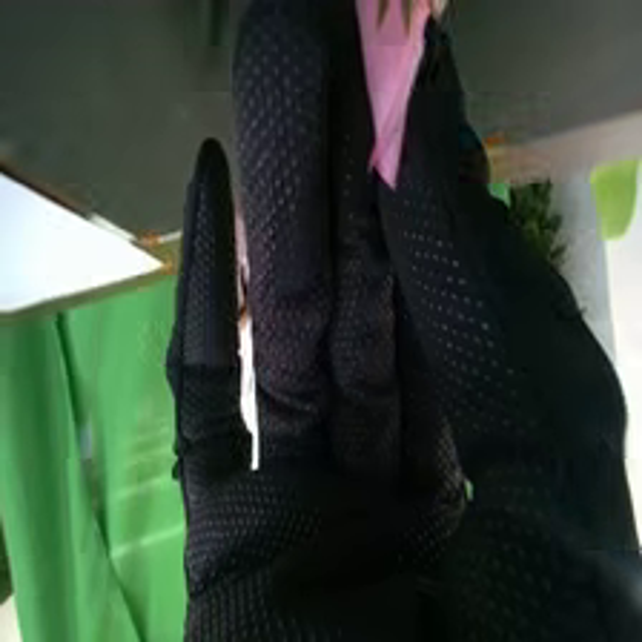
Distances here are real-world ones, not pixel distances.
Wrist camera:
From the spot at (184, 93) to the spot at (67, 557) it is 46 inches.
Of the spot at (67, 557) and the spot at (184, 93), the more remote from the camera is the spot at (67, 557).
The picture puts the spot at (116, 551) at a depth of 38 inches.
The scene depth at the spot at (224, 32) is 3 inches.
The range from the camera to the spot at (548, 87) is 7 inches.
